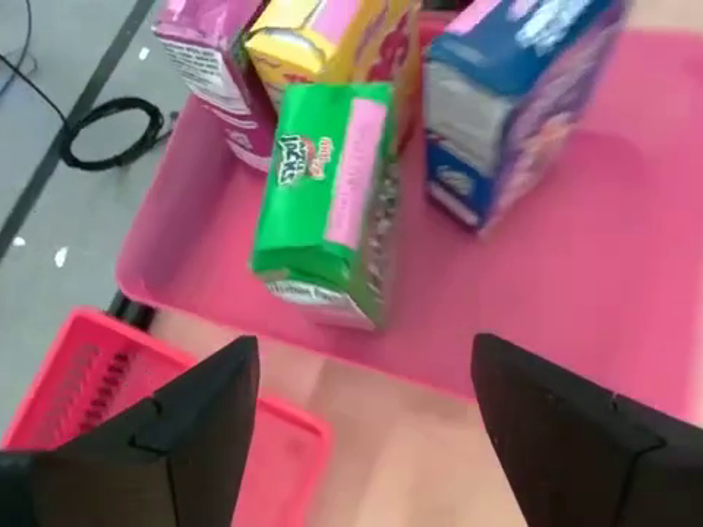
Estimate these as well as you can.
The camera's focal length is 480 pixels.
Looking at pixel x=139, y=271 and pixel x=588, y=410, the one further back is pixel x=139, y=271.
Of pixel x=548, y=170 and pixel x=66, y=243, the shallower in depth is pixel x=548, y=170.
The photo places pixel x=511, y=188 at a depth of 9.2 inches.
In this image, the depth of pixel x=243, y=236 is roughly 11.4 inches.
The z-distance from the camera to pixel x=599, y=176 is 10.6 inches.
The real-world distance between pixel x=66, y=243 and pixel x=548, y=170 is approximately 55.8 inches.
